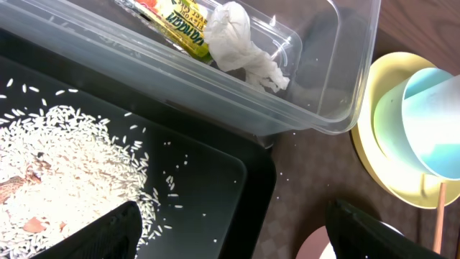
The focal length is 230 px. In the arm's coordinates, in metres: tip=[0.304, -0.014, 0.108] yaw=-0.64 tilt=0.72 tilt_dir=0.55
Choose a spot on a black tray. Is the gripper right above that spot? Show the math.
Black tray: at (208, 179)
Going straight down, the gripper lands at: (189, 194)
Offset right in the picture ≈ 0.017 m
Offset up in the picture ≈ 0.013 m
Picture right, in the arm's axes = (cos(yaw), sin(yaw)) = (cos(-0.64), sin(-0.64)) = (0.802, -0.597)
Picture up, in the arm's axes = (-sin(yaw), cos(yaw)) = (0.597, 0.802)
Move = offset right · picture right + offset up · picture up = 0.017 · (0.802, -0.597) + 0.013 · (0.597, 0.802) = (0.021, 0.000) m
Goal = tip + move = (0.304, -0.014) + (0.021, 0.000) = (0.325, -0.014) m
Distance to move = √(0.021² + 0.000²) = 0.021 m
Lined up (within 0.02 m)? 0.021 ≥ 0.02, so no
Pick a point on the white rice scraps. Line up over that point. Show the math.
White rice scraps: at (58, 165)
Going straight down, the gripper lands at: (189, 194)
Offset right in the picture ≈ -0.099 m
Offset up in the picture ≈ 0.021 m
Picture right, in the arm's axes = (cos(yaw), sin(yaw)) = (cos(-0.64), sin(-0.64)) = (0.802, -0.597)
Picture up, in the arm's axes = (-sin(yaw), cos(yaw)) = (0.597, 0.802)
Move = offset right · picture right + offset up · picture up = -0.099 · (0.802, -0.597) + 0.021 · (0.597, 0.802) = (-0.067, 0.076) m
Goal = tip + move = (0.304, -0.014) + (-0.067, 0.076) = (0.237, 0.062) m
Distance to move = √((-0.067)² + 0.076²) = 0.101 m
Lined up before moving (within 0.02 m)? 0.101 ≥ 0.02, so no
